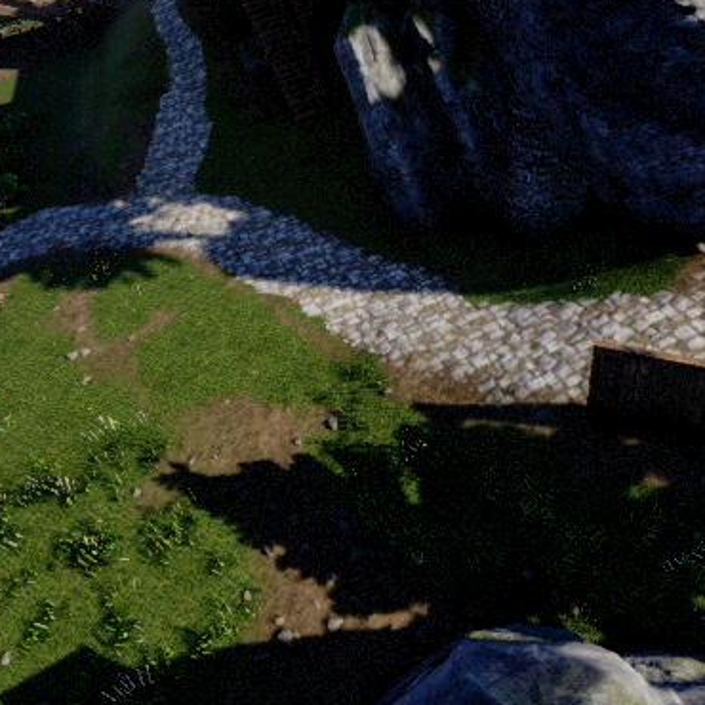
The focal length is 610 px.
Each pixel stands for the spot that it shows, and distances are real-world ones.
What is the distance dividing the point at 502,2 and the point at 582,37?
575 centimetres

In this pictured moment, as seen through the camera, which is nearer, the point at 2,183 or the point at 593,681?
the point at 593,681

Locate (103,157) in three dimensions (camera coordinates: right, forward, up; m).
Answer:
(-11.25, 25.81, 8.86)

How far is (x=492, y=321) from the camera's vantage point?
1527 cm

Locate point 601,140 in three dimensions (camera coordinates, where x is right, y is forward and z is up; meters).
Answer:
(5.17, 12.59, 4.51)

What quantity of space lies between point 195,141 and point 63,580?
18.1 meters

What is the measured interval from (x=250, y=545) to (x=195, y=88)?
72.8 feet

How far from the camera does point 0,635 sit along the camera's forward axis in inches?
503

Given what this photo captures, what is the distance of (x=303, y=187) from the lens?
2185cm

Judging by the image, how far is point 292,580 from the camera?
1257 cm

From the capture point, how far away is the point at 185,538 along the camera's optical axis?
13.5m

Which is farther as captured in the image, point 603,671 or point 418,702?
point 418,702

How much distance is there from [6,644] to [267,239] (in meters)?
12.8

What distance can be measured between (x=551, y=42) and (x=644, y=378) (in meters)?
6.82

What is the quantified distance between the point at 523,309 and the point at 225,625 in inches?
372

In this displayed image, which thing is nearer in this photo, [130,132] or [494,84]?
[494,84]

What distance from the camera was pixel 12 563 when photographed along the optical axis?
45.1 feet

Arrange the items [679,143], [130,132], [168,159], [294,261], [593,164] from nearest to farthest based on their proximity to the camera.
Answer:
1. [679,143]
2. [593,164]
3. [294,261]
4. [168,159]
5. [130,132]

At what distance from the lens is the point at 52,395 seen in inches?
675

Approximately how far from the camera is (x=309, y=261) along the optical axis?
1900cm

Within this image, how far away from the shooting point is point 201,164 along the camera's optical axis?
24.0 m

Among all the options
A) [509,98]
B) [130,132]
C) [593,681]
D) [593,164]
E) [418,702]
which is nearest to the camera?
[593,681]

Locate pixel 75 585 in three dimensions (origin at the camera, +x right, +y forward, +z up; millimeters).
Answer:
(-5807, 13173, -4732)
